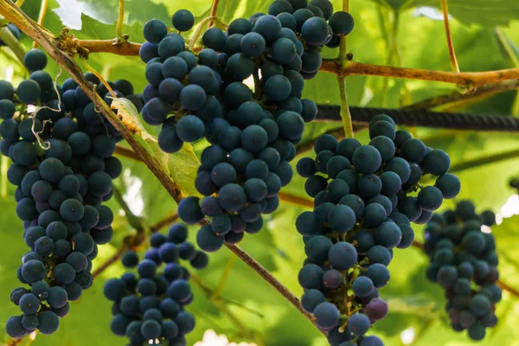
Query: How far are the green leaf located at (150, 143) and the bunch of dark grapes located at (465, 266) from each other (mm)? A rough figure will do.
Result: They're about 364 mm apart.
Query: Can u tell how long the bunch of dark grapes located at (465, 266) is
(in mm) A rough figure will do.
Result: 128 mm.
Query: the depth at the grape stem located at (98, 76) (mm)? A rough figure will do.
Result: The camera is 666 mm from the grape stem located at (98, 76).
